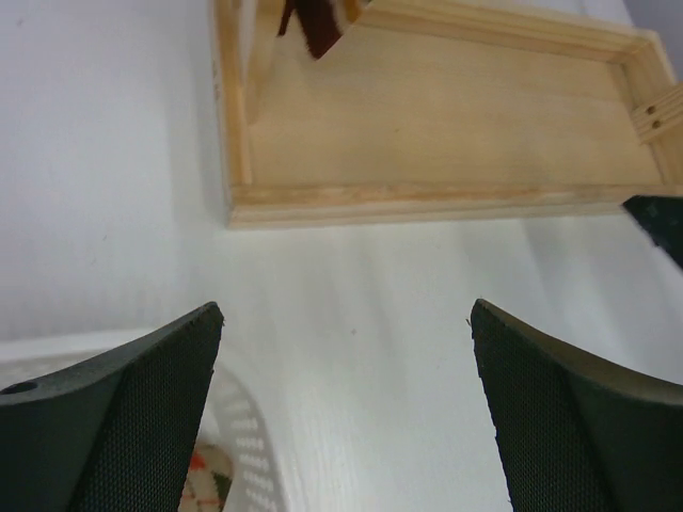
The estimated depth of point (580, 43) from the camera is 52.6cm.
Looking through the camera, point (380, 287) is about 36.7cm away.
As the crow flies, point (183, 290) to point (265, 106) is 17.8cm.
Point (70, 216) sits 30.0cm from the camera.
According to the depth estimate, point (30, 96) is 31.3cm from the camera.
